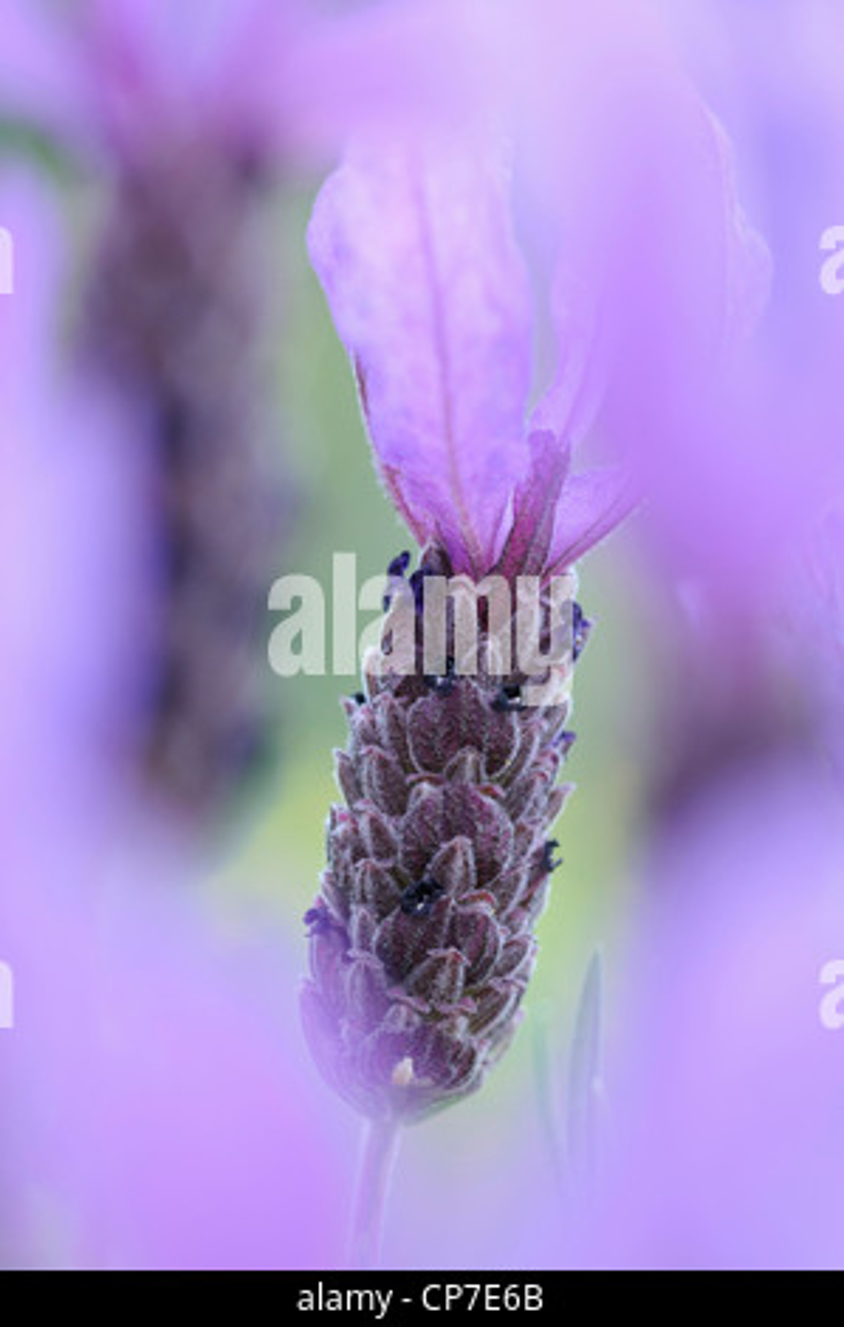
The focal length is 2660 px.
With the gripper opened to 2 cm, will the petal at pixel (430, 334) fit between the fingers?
Yep.
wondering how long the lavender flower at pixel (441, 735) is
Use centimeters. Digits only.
4.5
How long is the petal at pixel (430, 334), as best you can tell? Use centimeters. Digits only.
1.9
